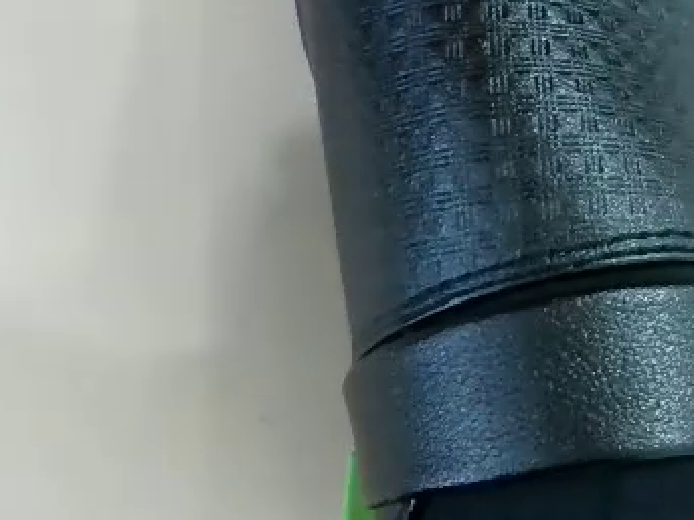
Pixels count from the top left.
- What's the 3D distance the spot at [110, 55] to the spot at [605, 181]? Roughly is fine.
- Somewhere around 115 millimeters.
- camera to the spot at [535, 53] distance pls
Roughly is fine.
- Maybe 96 millimeters.
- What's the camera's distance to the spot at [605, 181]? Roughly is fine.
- It's 94 millimeters away.
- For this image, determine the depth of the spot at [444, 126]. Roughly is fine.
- I'd say 100 millimeters.
